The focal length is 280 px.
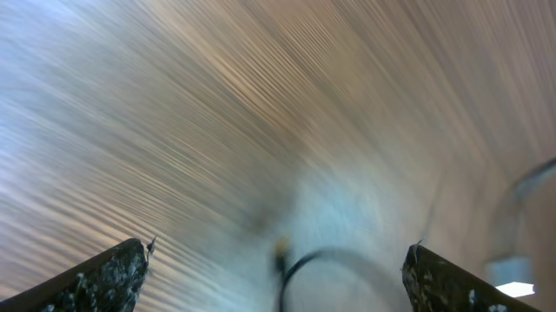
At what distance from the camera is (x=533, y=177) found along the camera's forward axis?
37.9 cm

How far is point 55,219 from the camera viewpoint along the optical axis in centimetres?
19.3

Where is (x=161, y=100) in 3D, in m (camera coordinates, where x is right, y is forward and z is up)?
(-0.081, 0.193, 0.039)

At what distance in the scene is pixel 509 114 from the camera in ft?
1.062

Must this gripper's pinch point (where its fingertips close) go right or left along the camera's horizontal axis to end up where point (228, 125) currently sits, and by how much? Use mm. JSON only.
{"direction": "left", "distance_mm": 37}

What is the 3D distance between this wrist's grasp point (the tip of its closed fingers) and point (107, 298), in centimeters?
5.0

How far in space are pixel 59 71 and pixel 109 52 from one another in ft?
0.102

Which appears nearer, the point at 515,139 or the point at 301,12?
the point at 301,12

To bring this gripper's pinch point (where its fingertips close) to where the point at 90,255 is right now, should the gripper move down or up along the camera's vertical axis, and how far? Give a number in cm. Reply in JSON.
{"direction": "down", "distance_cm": 4.0}

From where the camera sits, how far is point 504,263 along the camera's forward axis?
42.3cm

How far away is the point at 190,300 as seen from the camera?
250 millimetres

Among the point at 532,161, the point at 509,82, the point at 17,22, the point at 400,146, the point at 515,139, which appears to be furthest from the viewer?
the point at 532,161

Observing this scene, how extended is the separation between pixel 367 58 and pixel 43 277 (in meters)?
0.303

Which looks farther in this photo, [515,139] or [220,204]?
[515,139]

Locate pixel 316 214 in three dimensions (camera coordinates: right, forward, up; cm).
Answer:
(3.6, 27.0, -5.5)

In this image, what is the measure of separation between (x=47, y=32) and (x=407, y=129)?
290 mm

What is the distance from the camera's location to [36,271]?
199 mm

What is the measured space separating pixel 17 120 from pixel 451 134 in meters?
0.368

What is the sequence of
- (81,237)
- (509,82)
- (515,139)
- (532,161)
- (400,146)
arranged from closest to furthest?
(81,237), (400,146), (509,82), (515,139), (532,161)

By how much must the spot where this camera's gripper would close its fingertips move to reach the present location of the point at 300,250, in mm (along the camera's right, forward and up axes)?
(22, 181, -59)

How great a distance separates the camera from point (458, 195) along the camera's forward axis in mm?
335

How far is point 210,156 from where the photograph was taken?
0.713ft

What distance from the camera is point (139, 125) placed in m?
0.193

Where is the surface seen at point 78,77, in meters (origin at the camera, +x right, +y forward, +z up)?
(-0.124, 0.173, 0.049)

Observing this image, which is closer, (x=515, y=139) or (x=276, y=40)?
(x=276, y=40)

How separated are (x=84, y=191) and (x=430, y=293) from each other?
0.696 feet

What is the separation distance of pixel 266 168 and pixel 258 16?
11.6cm
